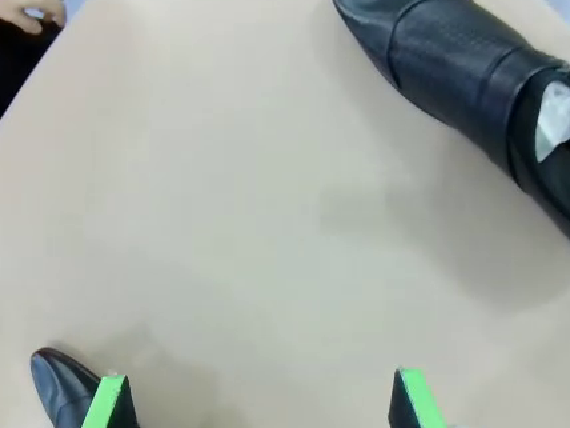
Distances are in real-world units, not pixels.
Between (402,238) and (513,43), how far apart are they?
15.9 centimetres

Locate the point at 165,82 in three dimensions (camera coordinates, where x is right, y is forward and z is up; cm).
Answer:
(-9.8, 38.6, 11.1)

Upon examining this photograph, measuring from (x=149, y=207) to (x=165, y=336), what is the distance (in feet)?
0.370

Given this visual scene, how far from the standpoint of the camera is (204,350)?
1.288 feet

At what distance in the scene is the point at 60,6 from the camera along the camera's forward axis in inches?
23.65

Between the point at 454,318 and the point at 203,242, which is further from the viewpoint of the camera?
the point at 203,242

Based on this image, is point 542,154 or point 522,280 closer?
point 542,154

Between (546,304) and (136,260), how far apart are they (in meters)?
0.336

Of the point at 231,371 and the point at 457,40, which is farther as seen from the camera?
the point at 231,371

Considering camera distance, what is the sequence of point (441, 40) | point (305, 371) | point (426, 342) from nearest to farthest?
point (441, 40) < point (426, 342) < point (305, 371)

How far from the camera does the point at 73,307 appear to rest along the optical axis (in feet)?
1.399

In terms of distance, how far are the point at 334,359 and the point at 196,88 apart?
0.242 meters

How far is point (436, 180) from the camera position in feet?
1.106

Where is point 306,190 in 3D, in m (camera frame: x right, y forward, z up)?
(0.017, 0.362, 0.018)

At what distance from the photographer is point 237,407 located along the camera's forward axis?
1.272 feet

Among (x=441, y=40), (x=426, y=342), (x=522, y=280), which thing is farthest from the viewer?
(x=426, y=342)

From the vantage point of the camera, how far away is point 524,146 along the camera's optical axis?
0.238 metres

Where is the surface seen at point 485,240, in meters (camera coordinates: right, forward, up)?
(0.145, 0.330, -0.018)

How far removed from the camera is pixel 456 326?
33.8 centimetres

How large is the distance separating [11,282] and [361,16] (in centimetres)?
41.9

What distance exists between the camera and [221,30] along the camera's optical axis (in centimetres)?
37.1

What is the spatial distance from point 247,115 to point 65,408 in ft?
1.021

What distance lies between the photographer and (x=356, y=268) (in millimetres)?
356
